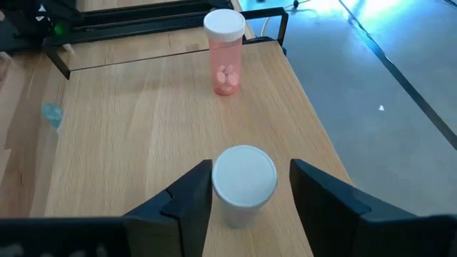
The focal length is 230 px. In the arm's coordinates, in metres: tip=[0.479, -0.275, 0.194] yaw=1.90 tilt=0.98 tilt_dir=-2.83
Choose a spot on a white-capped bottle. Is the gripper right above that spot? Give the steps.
White-capped bottle: pixel (244, 183)
Going straight down, the gripper lands at: (256, 167)
Offset right in the image: about -0.007 m
Offset up in the image: about -0.014 m
Image right, in the arm's axes = (cos(yaw), sin(yaw)) = (cos(1.90), sin(1.90)) = (-0.323, 0.946)
Image up, in the arm's axes = (-sin(yaw), cos(yaw)) = (-0.946, -0.323)
Move = offset right * image right + offset up * image up = -0.007 * (-0.323, 0.946) + (-0.014) * (-0.946, -0.323) = (0.016, -0.002) m
Target = tip + move = (0.479, -0.275) + (0.016, -0.002) = (0.495, -0.277) m
Distance to move = sqrt(0.016^2 + (-0.002)^2) = 0.016 m
Lined up (within 0.02 m)? 0.016 < 0.02, so yes
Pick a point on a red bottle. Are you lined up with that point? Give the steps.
Red bottle: pixel (225, 51)
Going straight down, the gripper lands at: (256, 167)
Offset right in the image: about -0.017 m
Offset up in the image: about 0.083 m
Image right, in the arm's axes = (cos(yaw), sin(yaw)) = (cos(1.90), sin(1.90)) = (-0.323, 0.946)
Image up, in the arm's axes = (-sin(yaw), cos(yaw)) = (-0.946, -0.323)
Move = offset right * image right + offset up * image up = -0.017 * (-0.323, 0.946) + 0.083 * (-0.946, -0.323) = (-0.073, -0.043) m
Target = tip + move = (0.479, -0.275) + (-0.073, -0.043) = (0.406, -0.318) m
Distance to move = sqrt((-0.073)^2 + (-0.043)^2) = 0.085 m
Lined up (within 0.02 m)? 0.085 >= 0.02, so no
